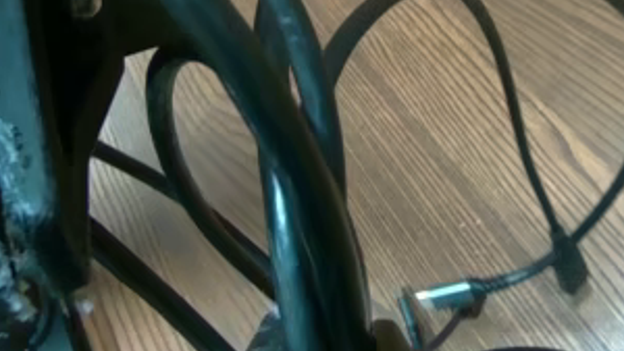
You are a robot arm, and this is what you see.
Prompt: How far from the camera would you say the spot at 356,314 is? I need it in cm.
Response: 8.0

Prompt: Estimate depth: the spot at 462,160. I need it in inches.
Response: 17.9

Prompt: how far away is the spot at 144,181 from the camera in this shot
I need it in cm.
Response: 56.1

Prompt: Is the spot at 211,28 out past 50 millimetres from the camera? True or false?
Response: true

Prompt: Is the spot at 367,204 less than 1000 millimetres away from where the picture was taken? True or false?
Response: true

